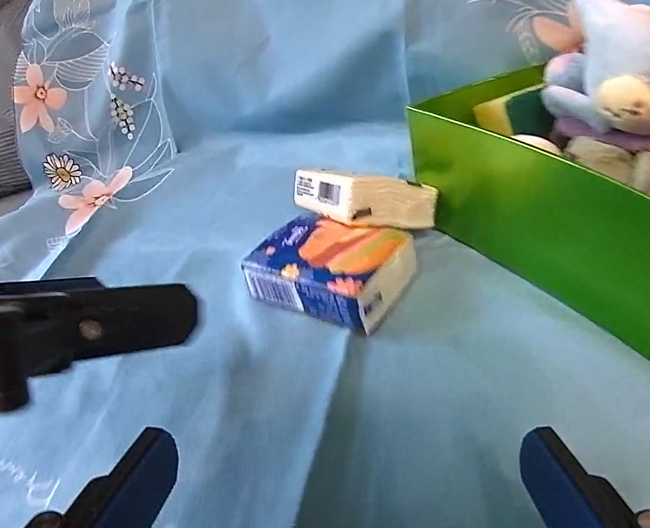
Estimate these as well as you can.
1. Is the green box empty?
No.
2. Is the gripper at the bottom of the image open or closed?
Open.
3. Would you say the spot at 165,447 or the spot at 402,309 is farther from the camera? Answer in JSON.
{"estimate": "spot at 402,309"}
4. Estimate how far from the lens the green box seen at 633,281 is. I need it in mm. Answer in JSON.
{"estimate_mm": 136}
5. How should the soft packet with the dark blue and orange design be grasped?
Gently, by its opposite sides, without crushing it.
